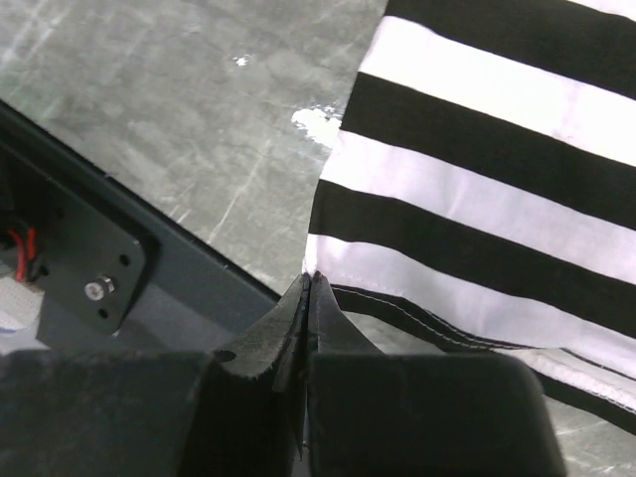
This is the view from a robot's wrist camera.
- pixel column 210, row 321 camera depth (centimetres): 20.2
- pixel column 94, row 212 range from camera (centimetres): 18.7
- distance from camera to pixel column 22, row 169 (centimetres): 19.0
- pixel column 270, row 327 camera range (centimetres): 9.4
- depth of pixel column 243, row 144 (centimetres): 16.5
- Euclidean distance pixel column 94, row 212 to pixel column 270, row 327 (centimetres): 14.0
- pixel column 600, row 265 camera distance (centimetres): 14.4
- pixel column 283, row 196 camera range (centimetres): 16.9
